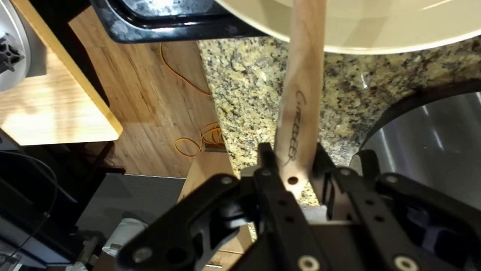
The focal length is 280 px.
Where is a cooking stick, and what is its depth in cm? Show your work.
Position in the image: (302, 94)
Endpoints: (281, 95), (320, 100)
Size in pixels = sqrt((320 - 281)^2 + (100 - 95)^2) = 39 px
Physical size ≈ 2.0 cm
Depth = focal length * physical size / size in pixels = 280 * 2.0 / 39 = 14.4 cm
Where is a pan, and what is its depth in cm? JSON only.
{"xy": [413, 30], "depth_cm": 17.6}
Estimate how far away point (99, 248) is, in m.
3.882
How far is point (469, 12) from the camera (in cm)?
16.5
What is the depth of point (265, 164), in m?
0.141
